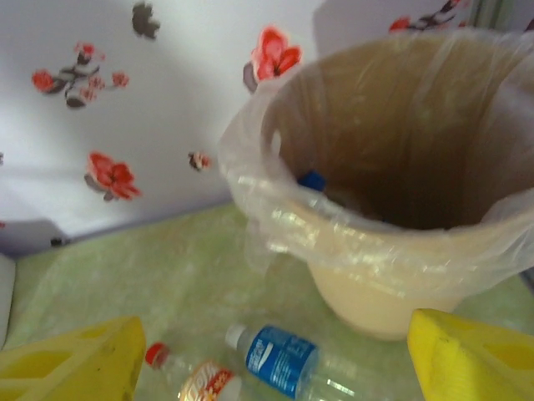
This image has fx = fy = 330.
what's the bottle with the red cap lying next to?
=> It's next to a clear bottle with a blue label and a white cap.
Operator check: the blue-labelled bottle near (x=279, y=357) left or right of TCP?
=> Measured against the claw, the blue-labelled bottle near (x=279, y=357) lies right.
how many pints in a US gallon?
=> 8 pints
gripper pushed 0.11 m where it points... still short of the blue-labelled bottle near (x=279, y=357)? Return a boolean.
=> True
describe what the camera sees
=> Two plastic bottles lie on a greenish floor by a lined tan bin, with a white floral-patterned wall behind and yellow gripper fingers at the bottom corners.
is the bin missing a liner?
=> No, there's a clear plastic bag lining it.
